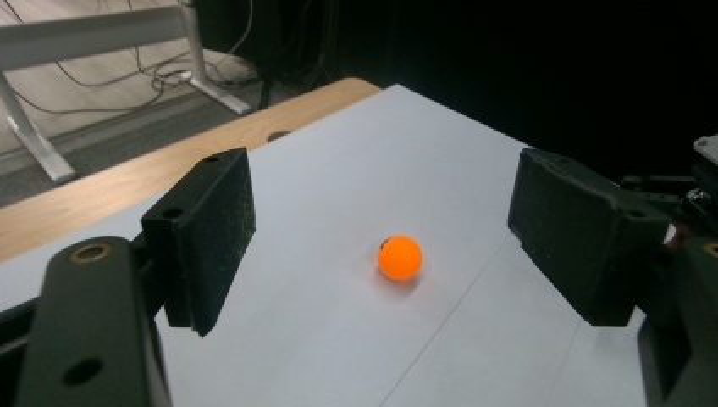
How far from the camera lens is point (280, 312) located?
0.298 m

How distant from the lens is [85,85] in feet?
6.074

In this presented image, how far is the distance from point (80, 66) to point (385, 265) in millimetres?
2413

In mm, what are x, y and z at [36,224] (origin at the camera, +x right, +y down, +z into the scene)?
(-317, 21, 359)

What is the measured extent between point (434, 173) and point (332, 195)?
143 millimetres

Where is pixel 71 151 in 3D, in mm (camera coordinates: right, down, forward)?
(-1138, -204, 1450)

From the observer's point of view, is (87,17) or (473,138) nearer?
(473,138)

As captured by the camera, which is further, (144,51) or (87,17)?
(144,51)

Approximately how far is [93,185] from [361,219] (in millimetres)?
303

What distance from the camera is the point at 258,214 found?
0.380 meters

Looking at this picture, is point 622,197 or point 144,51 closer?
point 622,197

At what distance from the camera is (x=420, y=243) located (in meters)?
0.378

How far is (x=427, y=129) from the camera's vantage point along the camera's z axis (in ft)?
1.832

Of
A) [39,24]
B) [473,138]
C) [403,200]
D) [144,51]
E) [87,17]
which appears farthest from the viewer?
[144,51]

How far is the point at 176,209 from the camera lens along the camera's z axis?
0.074 metres

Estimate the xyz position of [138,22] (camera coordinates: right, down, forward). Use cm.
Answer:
(-96.4, -79.2, 159.9)

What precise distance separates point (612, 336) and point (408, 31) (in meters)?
1.394

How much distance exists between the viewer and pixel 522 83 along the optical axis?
1145 millimetres

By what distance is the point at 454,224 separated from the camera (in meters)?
0.407

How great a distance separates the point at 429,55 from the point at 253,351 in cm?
138.9

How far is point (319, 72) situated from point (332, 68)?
0.062 m

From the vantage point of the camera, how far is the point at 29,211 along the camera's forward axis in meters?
0.370

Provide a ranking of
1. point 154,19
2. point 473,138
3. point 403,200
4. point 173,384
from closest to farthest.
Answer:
point 173,384, point 403,200, point 473,138, point 154,19
